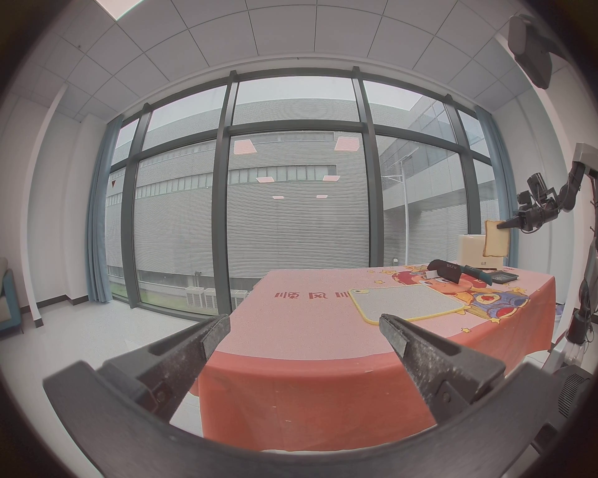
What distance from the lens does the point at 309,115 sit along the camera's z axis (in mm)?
1472

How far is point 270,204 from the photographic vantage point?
60.24 inches

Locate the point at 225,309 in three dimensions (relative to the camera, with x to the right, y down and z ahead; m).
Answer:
(-0.707, 0.695, 1.430)

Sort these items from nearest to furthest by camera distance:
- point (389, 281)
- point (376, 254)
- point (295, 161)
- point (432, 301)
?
point (432, 301)
point (389, 281)
point (376, 254)
point (295, 161)

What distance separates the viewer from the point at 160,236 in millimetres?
1553

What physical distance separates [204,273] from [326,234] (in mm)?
1319

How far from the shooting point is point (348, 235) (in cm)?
151.6

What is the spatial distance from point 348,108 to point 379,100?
0.42 metres

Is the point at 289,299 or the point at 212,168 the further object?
the point at 212,168

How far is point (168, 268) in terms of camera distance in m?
1.56

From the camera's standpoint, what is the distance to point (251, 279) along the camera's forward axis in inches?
61.19

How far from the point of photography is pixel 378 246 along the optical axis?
1.36 m

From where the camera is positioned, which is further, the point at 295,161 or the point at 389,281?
the point at 295,161

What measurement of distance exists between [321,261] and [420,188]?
131.9 centimetres

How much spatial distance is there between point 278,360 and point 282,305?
0.18 metres

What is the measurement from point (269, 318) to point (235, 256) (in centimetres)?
136.5

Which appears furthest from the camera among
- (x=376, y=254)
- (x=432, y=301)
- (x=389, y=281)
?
(x=376, y=254)

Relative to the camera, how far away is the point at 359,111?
1.43 m

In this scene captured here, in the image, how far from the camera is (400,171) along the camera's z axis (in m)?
1.44

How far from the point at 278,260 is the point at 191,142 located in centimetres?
163.2

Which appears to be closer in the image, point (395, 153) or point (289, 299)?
point (289, 299)

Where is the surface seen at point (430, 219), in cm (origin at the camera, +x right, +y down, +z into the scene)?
(143.8, -21.2, 145.3)

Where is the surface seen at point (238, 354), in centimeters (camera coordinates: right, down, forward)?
(-8.6, 16.7, 19.5)
